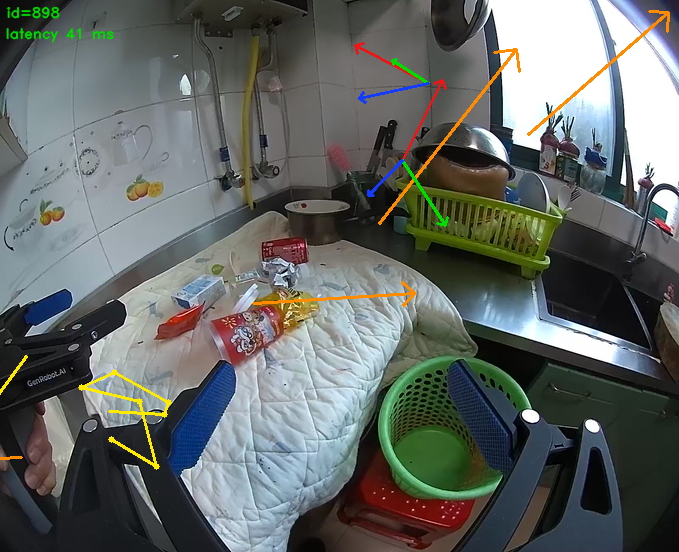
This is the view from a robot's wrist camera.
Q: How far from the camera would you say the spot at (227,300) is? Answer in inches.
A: 20.6
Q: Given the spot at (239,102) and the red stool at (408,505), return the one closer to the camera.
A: red stool at (408,505)
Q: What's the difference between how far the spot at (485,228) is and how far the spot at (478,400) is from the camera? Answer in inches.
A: 18.1
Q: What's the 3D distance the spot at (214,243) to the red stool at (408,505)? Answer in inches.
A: 31.8
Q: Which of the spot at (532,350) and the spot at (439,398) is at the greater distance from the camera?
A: spot at (439,398)
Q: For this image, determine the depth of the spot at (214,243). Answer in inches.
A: 25.7
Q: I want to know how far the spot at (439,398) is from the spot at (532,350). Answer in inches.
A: 8.6
